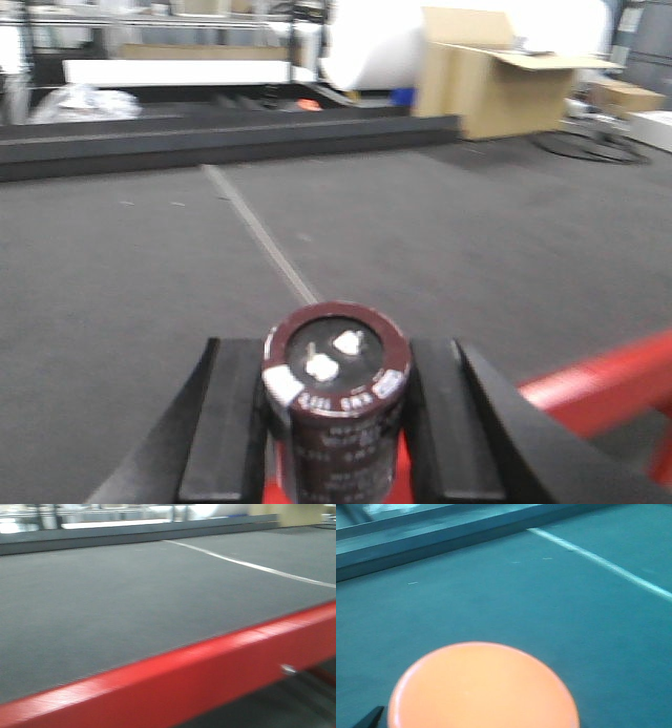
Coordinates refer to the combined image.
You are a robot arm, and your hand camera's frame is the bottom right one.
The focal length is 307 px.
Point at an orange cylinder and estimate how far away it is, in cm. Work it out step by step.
Pixel: (483, 707)
Edges: (387, 720), (579, 720)
Span in the image = 579 - 387 = 192 px
True span: about 5.4 cm
Distance = focal length * true span / span in the image = 307 * 5.4 / 192 = 8.6 cm
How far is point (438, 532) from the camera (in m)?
0.910
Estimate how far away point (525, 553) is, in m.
0.943
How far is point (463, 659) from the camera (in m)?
0.105
